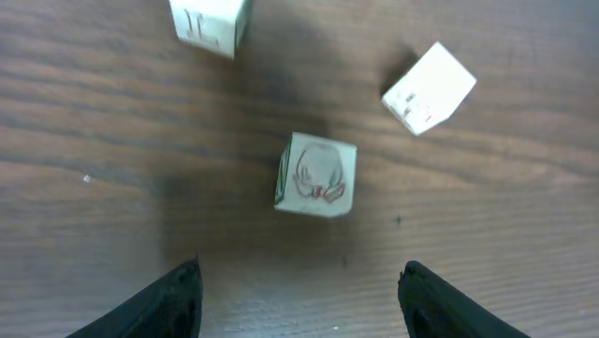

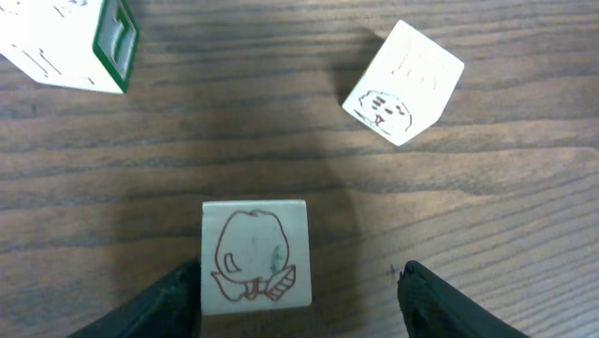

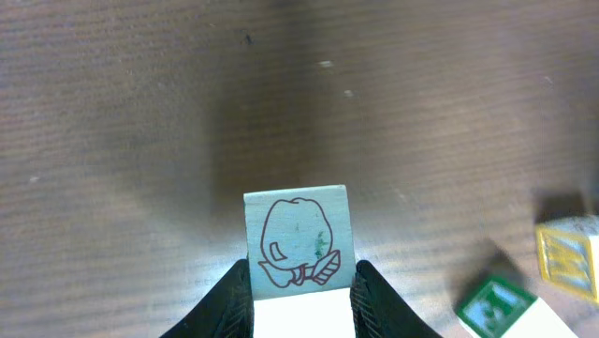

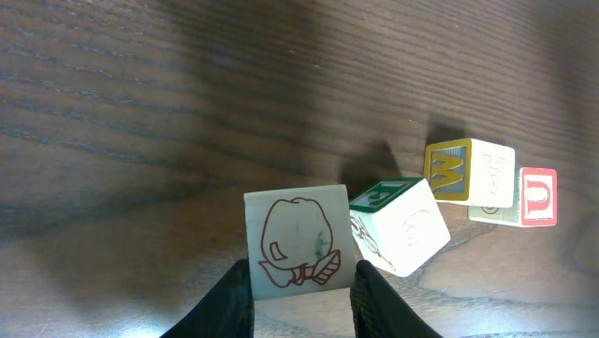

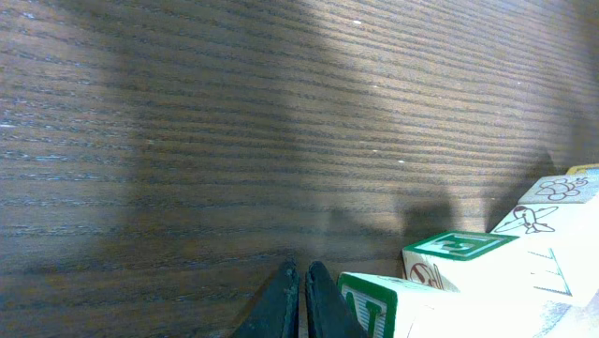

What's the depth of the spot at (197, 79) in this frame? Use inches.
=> 3.6in
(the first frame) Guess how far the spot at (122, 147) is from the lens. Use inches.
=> 5.6in
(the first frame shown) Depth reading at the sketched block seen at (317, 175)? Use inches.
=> 5.1in
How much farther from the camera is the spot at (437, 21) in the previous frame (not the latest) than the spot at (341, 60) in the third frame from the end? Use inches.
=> 1.0in
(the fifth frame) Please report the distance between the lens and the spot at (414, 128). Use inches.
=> 5.0in
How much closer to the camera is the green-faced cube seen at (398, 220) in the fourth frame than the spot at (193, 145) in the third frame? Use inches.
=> 0.9in
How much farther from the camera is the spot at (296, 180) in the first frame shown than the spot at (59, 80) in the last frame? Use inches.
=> 2.0in
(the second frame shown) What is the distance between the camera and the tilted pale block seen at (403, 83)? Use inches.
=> 4.3in
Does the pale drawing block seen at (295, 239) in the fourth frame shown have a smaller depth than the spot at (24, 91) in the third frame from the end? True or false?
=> true
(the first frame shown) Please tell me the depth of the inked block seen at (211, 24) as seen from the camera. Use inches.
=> 5.6in
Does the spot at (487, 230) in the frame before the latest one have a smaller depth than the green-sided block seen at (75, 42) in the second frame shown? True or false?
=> false
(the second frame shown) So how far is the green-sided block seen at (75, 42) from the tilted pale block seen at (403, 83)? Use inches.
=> 4.2in
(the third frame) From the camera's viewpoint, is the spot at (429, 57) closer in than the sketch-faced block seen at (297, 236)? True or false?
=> false
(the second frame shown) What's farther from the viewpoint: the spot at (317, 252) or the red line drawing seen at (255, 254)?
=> the spot at (317, 252)
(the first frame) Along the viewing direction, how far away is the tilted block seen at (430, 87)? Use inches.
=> 6.1in
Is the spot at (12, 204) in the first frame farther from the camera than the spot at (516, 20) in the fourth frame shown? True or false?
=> false
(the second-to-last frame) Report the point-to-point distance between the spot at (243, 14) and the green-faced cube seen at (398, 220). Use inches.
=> 4.3in
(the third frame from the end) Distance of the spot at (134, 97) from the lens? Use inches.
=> 5.5in
